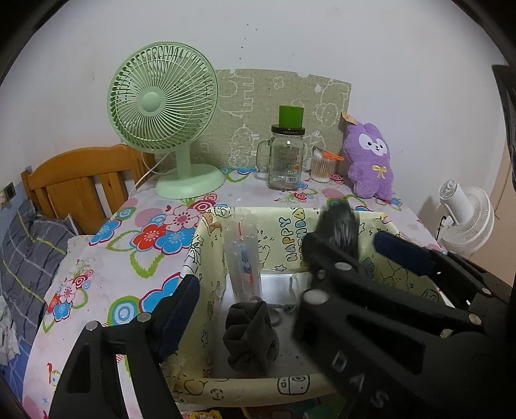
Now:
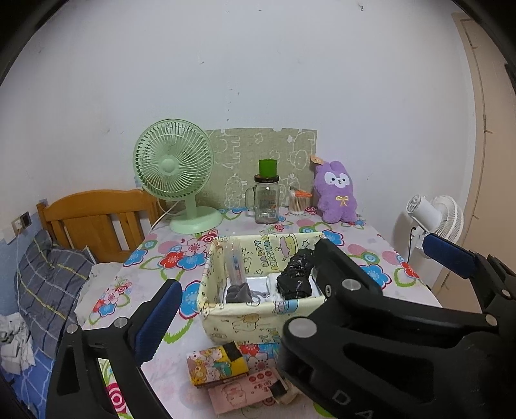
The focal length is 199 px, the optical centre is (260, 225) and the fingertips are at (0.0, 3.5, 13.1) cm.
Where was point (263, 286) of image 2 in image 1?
[286, 292]
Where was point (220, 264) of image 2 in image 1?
[217, 255]
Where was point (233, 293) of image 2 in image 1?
[240, 312]
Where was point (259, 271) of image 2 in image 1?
[281, 268]
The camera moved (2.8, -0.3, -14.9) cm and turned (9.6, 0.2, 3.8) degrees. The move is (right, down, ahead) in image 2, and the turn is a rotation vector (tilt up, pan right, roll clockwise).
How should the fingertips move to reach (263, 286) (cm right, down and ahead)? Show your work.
In image 1: (286, 292)
Lens distortion: small
Corrected for the turn = (286, 292) rotated by (-9.6, -0.2, -3.8) degrees = (293, 330)
Shift in y = 330 − 286 = 44 px
Pixels from centre = 330 − 225 = 105 px
Depth = (focal length × move down − pixels from centre × move ahead) ÷ shift = (199 × (-0.3) − 105 × (-14.9)) ÷ 44 = (-59.7 − (-1564.5)) ÷ 44 = 1504.8 ÷ 44 = 34.2 cm
Right of the camera ≈ 0.7 cm
Down from the camera ≈ 10.9 cm
From the fingertips = (right, down, depth) − fingertips = (0.7, 10.9, 34.2) − (0.0, 3.5, 13.1) = (0.7, 7.4, 21.1) cm
Would the fingertips close on that exact spot? no
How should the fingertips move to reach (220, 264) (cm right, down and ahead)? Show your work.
In image 1: (217, 255)
Lens distortion: small
Corrected for the turn = (217, 255) rotated by (-9.6, -0.2, -3.8) degrees = (218, 293)
Shift in y = 293 − 264 = 29 px
Pixels from centre = 293 − 225 = 68 px
Depth = (focal length × move down − pixels from centre × move ahead) ÷ shift = (199 × (-0.3) − 68 × (-14.9)) ÷ 29 = (-59.7 − (-1013.2)) ÷ 29 = 953.5 ÷ 29 = 32.9 cm
Right of the camera ≈ -6.6 cm
Down from the camera ≈ 6.6 cm
From the fingertips = (right, down, depth) − fingertips = (-6.6, 6.6, 32.9) − (0.0, 3.5, 13.1) = (-6.6, 3.1, 19.8) cm
Would the fingertips close on that exact spot? no
